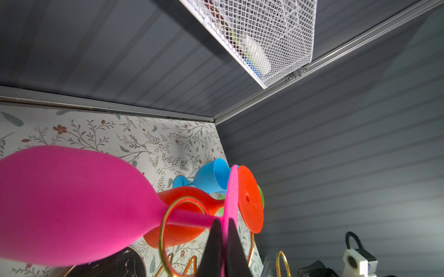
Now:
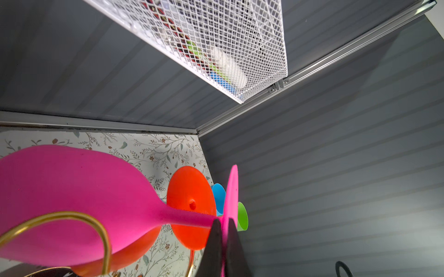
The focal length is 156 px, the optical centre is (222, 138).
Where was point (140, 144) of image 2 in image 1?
[167, 128]
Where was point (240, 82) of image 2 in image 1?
[264, 68]
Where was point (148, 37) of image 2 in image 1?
[209, 30]
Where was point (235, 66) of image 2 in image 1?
[263, 53]
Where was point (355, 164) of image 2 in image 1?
[371, 152]
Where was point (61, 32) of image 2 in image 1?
[118, 26]
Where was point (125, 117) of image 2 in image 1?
[154, 103]
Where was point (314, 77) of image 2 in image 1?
[333, 65]
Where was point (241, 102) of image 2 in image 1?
[264, 88]
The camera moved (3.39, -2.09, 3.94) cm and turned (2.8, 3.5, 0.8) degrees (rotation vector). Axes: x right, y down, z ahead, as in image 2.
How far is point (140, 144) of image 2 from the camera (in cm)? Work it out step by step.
In image 1: (167, 128)
Lens distortion: small
With the camera's turn undone = (167, 128) rotated by (-2.8, -3.5, -0.8) degrees = (156, 136)
Parallax in x = 156 - 140 = 16 px
Pixels from centre = 156 - 222 = -66 px
Depth = (focal length * move right - pixels from centre * move ahead) / parallax = (156 * 3.39 - (-66) * 3.94) / 16 = (528.84 - (-260.04)) / 16 = 788.88 / 16 = 49.3 cm
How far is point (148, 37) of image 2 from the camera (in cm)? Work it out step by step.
In image 1: (209, 30)
Lens distortion: small, but non-square pixels can throw off triangulation
Depth ~ 12.2 cm
